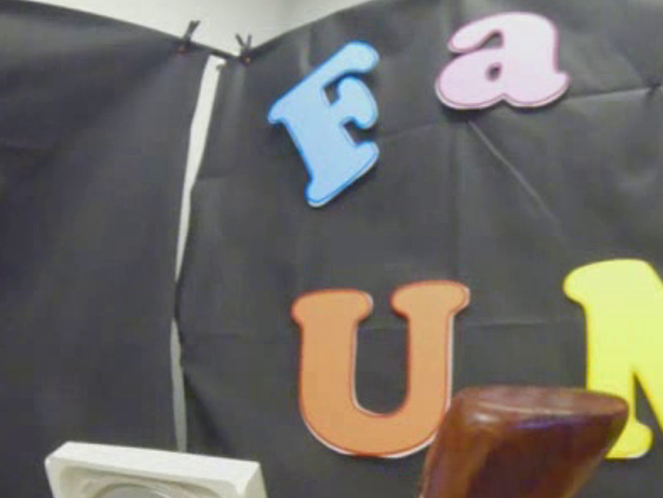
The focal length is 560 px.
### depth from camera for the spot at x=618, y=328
About 0.636 m.

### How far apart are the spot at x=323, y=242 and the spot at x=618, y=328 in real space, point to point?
About 0.532 m.

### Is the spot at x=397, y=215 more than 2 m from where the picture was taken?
No.

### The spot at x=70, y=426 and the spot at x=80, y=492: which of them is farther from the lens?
The spot at x=70, y=426.

